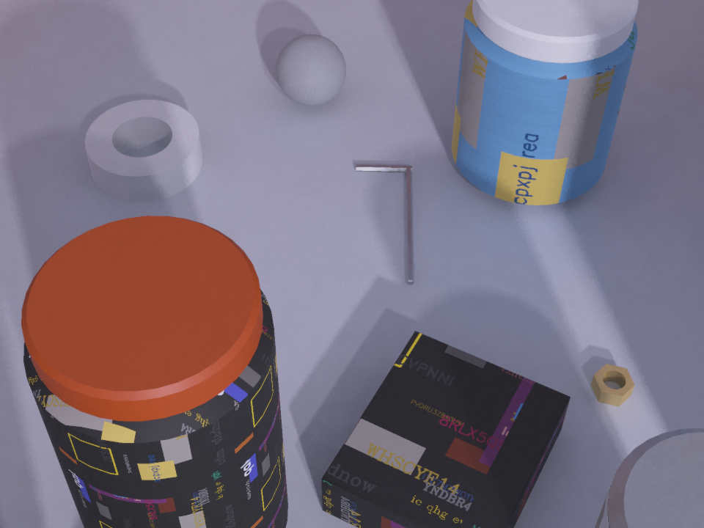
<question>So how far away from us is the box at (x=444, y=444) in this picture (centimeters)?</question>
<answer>~44.3 centimeters</answer>
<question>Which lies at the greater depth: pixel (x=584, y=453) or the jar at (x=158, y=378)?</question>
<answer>pixel (x=584, y=453)</answer>
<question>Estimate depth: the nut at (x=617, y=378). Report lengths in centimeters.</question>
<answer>~49.4 centimeters</answer>
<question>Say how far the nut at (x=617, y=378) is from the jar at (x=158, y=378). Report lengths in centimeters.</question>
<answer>~25.0 centimeters</answer>
